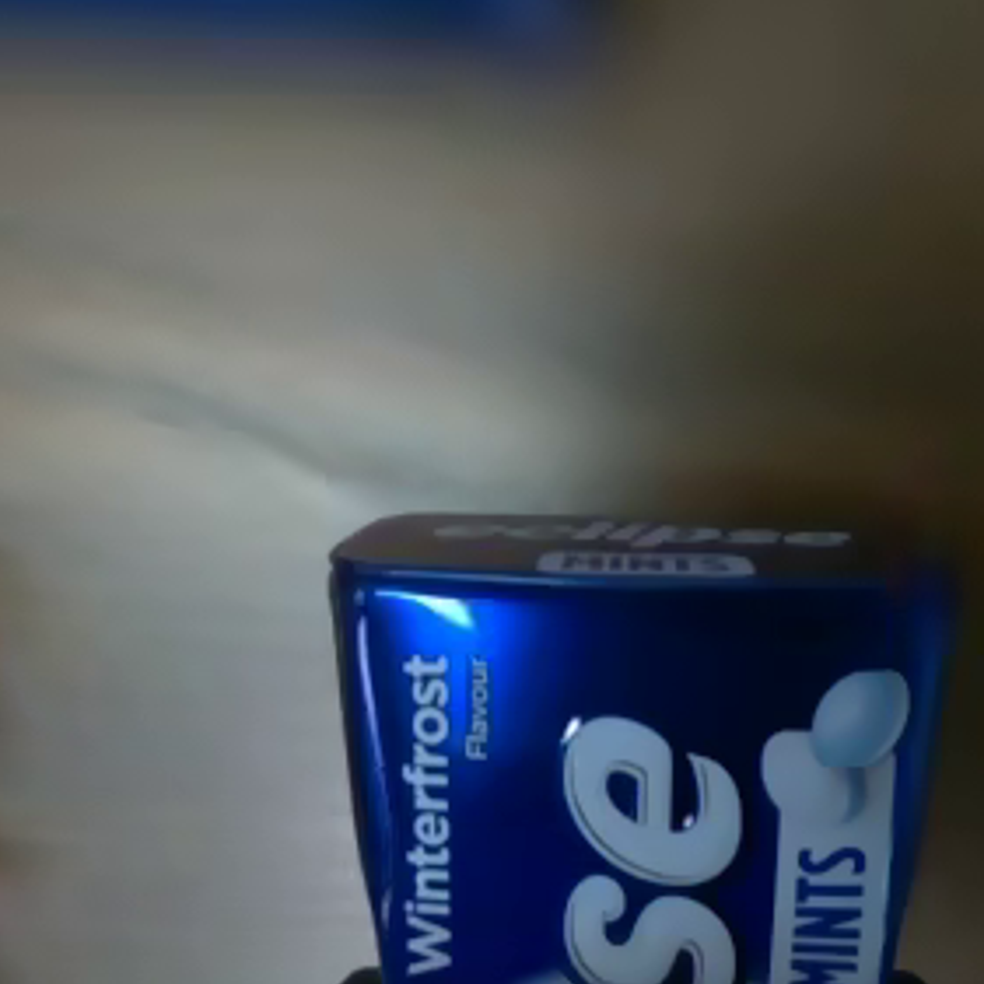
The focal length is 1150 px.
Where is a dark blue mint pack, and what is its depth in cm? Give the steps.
Location: (642, 695)
Opposite edges: (369, 878), (908, 878)
Span in pixels = 908 − 369 = 539 px
Physical span ≈ 3.2 cm
Distance = focal length × physical span ÷ span in pixels = 1150 × 3.2 ÷ 539 = 6.8 cm
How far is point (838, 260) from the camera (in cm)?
15.0
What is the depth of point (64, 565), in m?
0.157
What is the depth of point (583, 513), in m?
0.156
